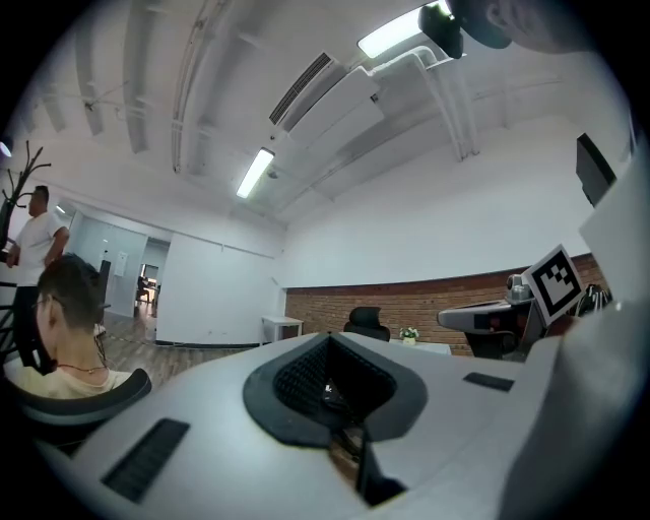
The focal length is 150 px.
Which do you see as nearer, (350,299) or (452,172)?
(452,172)

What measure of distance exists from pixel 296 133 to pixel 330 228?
5.154ft

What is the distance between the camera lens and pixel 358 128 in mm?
1188

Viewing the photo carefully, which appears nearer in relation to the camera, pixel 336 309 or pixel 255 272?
pixel 336 309

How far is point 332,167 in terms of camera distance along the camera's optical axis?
2226 millimetres

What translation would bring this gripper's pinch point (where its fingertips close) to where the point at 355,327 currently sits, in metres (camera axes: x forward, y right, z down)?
(1.171, 0.266, 0.562)

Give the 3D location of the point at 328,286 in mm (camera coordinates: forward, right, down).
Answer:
(2529, 57, 476)

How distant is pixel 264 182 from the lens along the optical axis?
2608 mm

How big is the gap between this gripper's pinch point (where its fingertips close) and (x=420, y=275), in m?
1.669

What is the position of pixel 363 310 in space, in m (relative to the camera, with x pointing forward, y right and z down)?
(1.285, 0.333, 0.455)

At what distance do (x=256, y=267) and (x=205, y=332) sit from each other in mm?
1669

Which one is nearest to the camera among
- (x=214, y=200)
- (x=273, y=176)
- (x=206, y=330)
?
(x=273, y=176)

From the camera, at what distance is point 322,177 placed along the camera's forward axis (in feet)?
7.762

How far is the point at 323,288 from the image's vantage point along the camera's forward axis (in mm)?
2609

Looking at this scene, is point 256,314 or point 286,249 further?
point 286,249

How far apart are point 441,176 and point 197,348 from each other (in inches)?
179.31

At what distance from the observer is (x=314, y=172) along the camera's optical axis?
2.366 metres

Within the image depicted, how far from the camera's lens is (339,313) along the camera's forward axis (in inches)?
88.18

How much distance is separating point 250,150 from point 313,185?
3.969 ft

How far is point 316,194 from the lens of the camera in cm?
270.8

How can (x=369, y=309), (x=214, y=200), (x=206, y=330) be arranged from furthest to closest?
(x=214, y=200) → (x=206, y=330) → (x=369, y=309)

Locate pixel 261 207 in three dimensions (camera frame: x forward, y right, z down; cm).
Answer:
(333.6, -148.5, -119.0)

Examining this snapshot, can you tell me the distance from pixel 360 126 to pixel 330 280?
6.606ft

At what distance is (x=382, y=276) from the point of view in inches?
69.48

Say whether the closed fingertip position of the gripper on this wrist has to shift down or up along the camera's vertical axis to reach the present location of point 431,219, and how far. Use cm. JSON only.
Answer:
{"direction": "up", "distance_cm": 47.7}

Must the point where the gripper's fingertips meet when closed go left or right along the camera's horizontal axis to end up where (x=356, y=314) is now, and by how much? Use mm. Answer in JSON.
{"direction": "right", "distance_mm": 275}

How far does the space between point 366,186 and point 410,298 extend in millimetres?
1736
